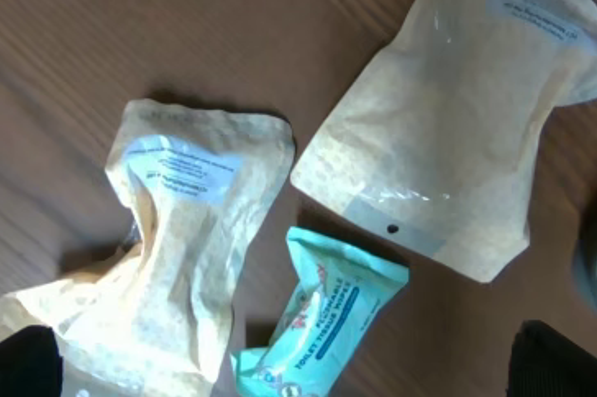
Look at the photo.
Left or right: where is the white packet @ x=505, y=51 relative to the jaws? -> right
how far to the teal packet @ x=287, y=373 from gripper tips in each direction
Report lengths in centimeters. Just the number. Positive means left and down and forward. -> [-2.2, 18.2, 16.5]
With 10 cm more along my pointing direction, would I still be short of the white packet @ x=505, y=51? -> yep
